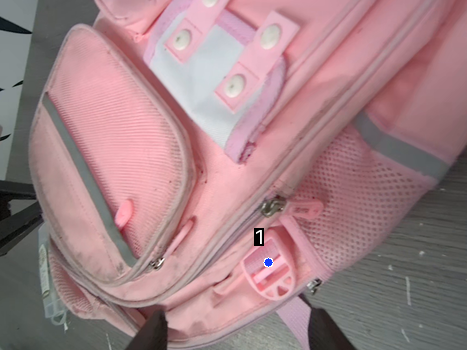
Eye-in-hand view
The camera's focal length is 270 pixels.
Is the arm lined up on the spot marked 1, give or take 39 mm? no
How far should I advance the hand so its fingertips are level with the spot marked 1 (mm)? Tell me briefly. The spot marked 1: 72 mm.
